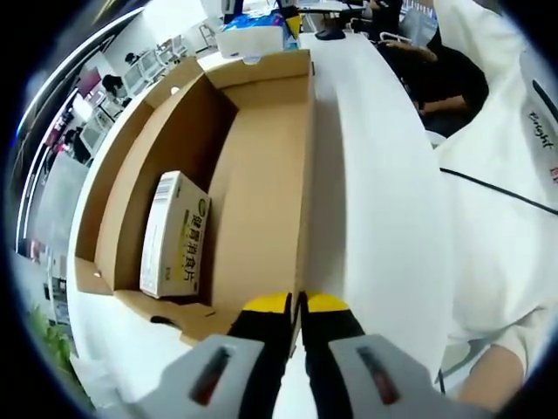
The camera is separated from the open cardboard shoe box at (261, 175) by 0.206 m.
The surface at (316, 60) is farther from the camera than the surface at (143, 140) by 0.136 m.
In the depth comparison of the surface at (165, 298) and the surface at (330, 207), the closer one is the surface at (165, 298).
The surface at (389, 98) lies at roughly 0.233 m from the camera.
Measured from the camera, the surface at (194, 162) is 0.205 m away.
The camera depth at the surface at (283, 96) is 0.233 m.
